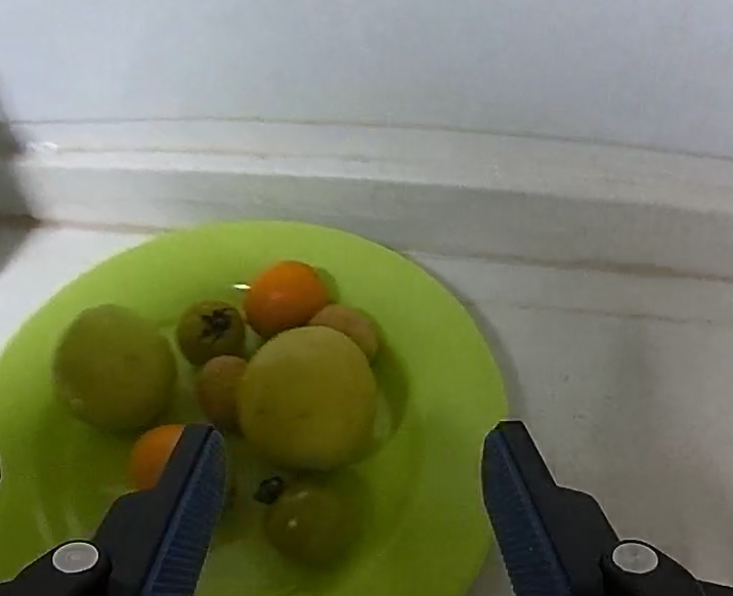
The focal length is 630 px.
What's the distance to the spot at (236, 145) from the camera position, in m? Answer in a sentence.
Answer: From the lens, the spot at (236, 145) is about 0.300 m away.
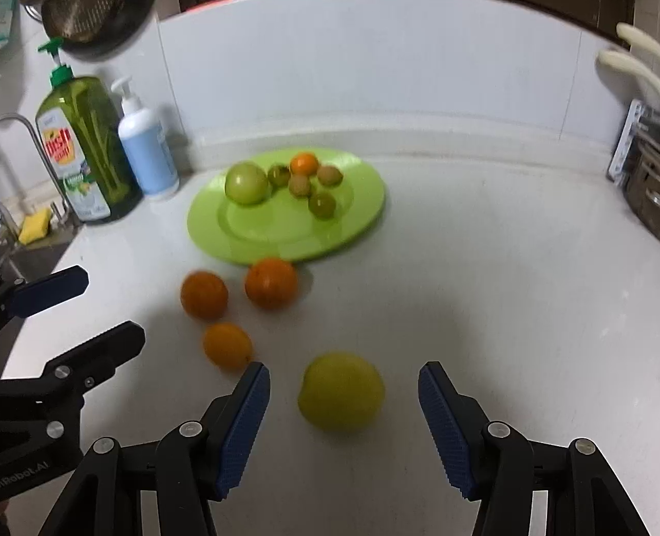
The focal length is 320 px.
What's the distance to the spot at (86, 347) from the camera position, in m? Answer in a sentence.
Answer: From the lens, the spot at (86, 347) is about 0.101 m away.
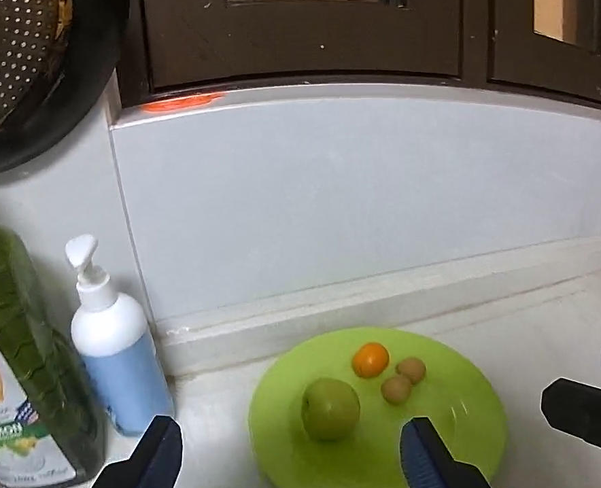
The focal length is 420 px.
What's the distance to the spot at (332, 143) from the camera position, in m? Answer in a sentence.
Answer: From the lens, the spot at (332, 143) is about 0.359 m away.
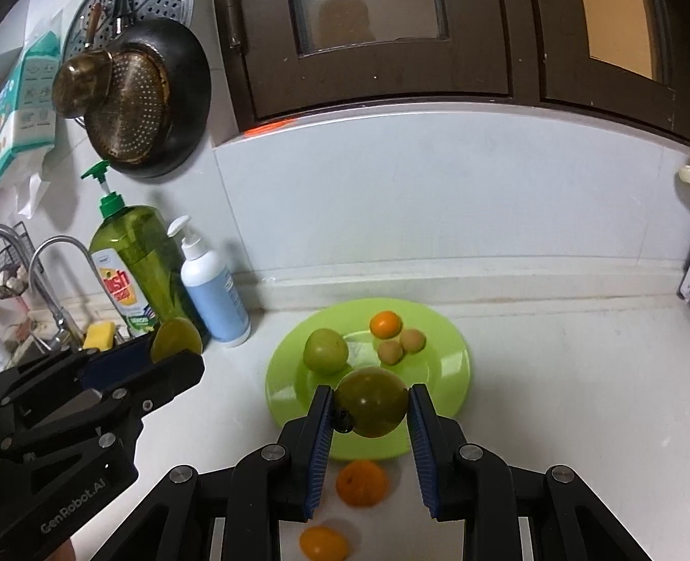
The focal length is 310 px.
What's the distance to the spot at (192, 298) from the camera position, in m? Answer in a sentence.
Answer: From the lens, the spot at (192, 298) is about 0.366 m away.
